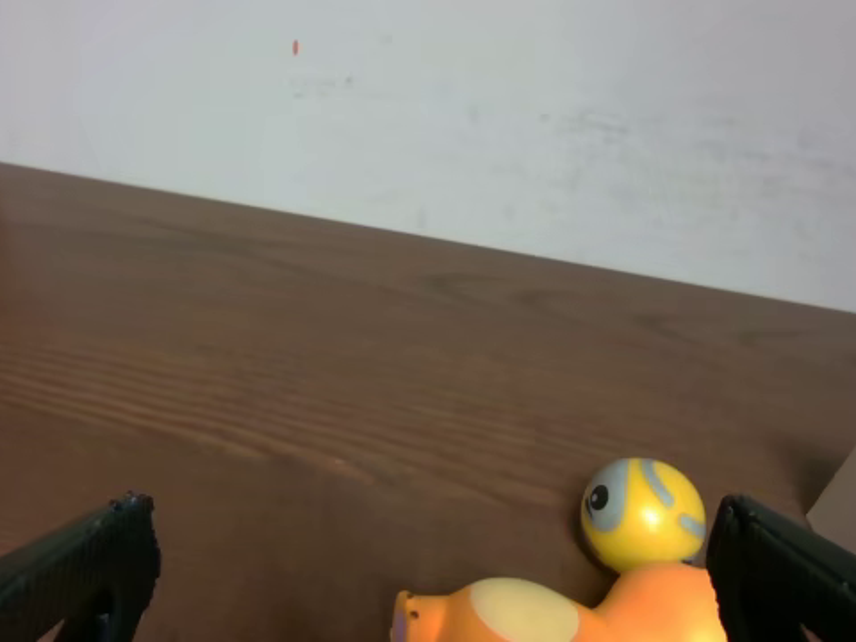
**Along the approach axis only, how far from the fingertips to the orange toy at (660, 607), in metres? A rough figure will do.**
Approximately 0.07 metres.

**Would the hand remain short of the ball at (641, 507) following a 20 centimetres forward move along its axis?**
No.

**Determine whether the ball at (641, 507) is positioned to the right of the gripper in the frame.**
Yes.

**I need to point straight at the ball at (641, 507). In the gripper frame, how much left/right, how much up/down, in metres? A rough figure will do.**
Right by 0.10 metres, then down by 0.12 metres.

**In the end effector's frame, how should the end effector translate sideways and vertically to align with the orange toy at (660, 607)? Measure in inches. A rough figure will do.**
Right by 3 inches, then down by 5 inches.

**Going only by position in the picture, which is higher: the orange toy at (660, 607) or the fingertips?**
The fingertips.

